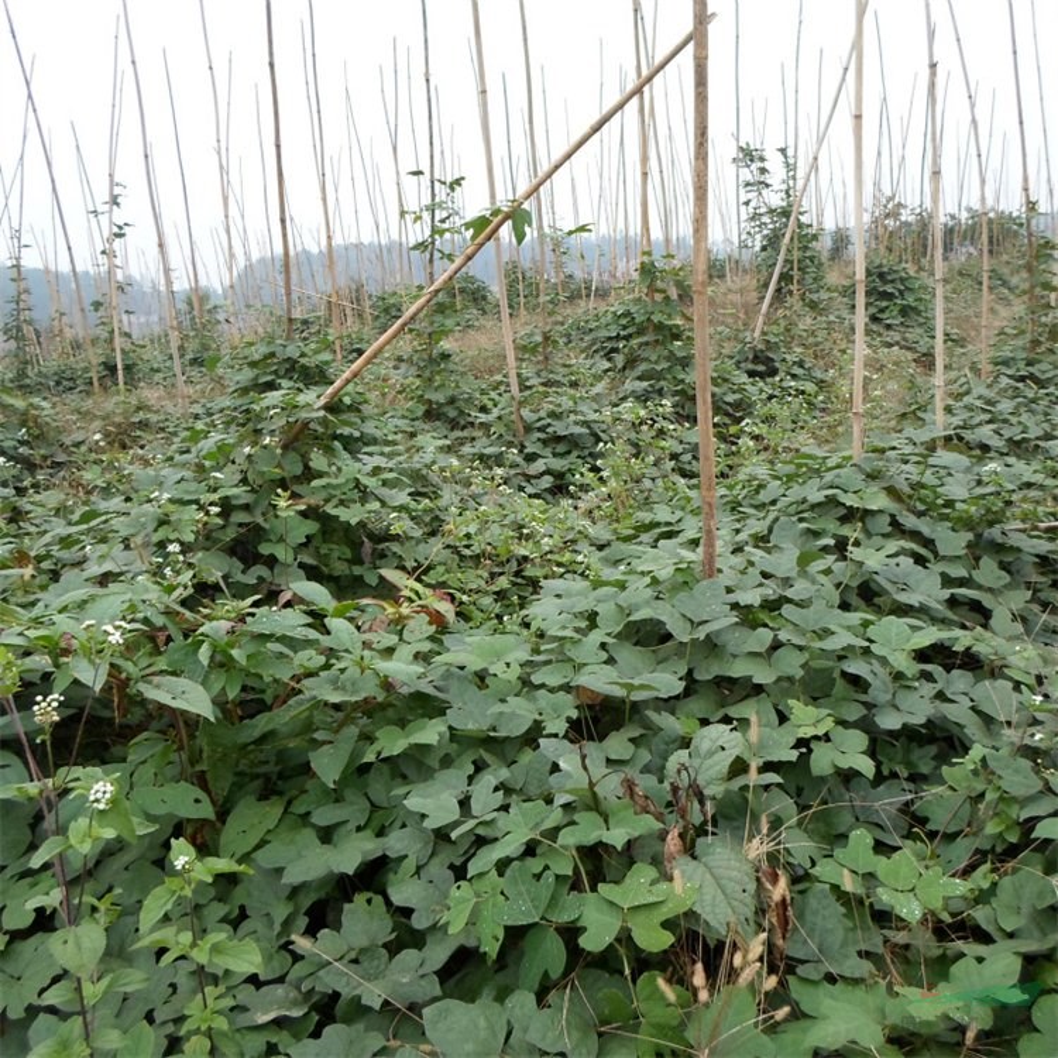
[INFO] the tall bamboo stake at <480, 241> camera depth (feet): 11
[INFO] distance from the surface at <258, 834> to the tall bamboo stake at <480, 241> (feet): 6
[INFO] the surface at <412, 879> depth from viewpoint (feet): 7
[INFO] the surface at <607, 713> depth (from camera) (feet): 9
[INFO] camera range to the surface at <143, 611> (feet): 8
[INFO] line length the surface at <143, 611> to the surface at <607, 713> (feet): 4
[INFO] distance from camera to the surface at <258, 834> (feet): 8
